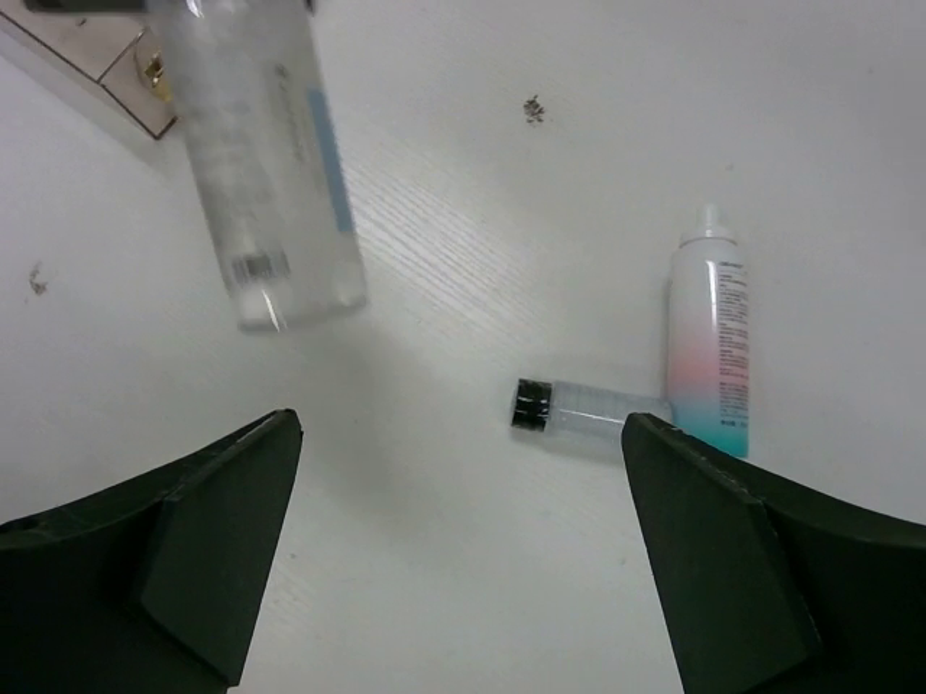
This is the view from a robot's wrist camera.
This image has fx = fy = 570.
When passing the black cap located at column 531, row 396 over to the bottle located at column 709, row 295, does the object travel rightward in the photo?
Answer:
yes
Would the bottle located at column 709, row 295 be on the left or right hand side of a person facing the camera head-on?
Answer:
left
